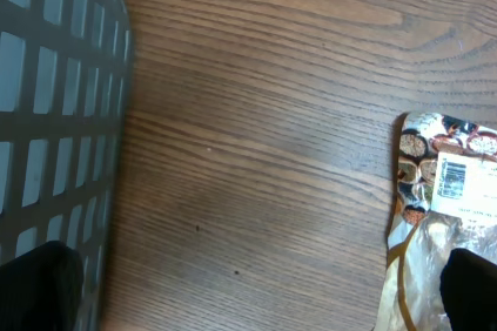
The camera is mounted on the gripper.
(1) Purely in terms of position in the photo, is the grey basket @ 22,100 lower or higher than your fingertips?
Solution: higher
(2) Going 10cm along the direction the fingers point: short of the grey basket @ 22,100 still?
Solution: no
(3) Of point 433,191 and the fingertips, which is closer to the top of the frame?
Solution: point 433,191
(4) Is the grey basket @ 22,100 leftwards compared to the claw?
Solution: yes
